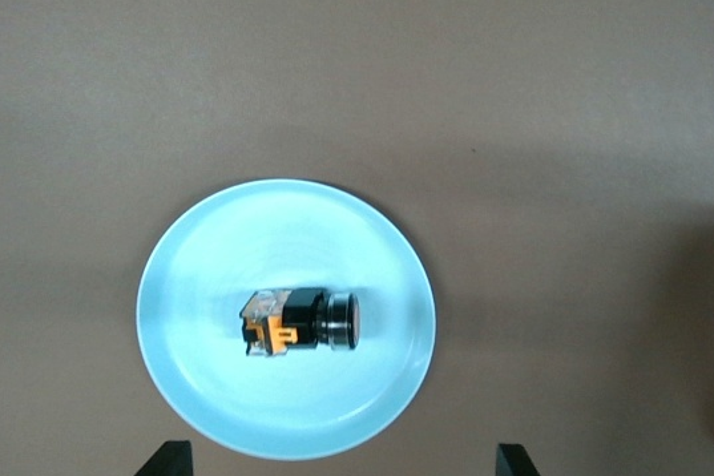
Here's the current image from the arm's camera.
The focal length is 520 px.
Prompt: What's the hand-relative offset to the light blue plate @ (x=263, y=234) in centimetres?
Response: Go 5.9 cm to the left, 7.4 cm up and 15.8 cm forward.

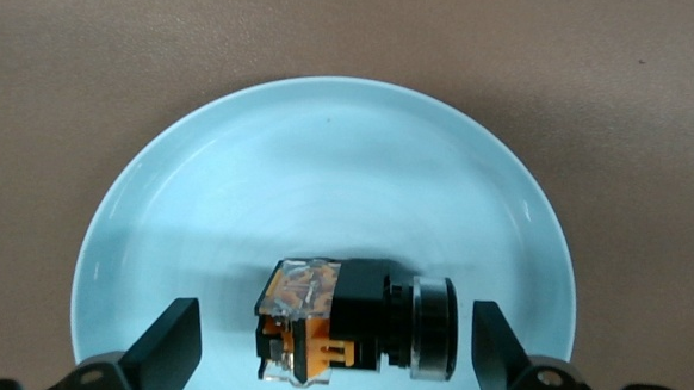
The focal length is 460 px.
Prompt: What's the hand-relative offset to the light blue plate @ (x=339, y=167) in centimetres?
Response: Go 0.1 cm to the right, 5.6 cm up and 1.2 cm forward.

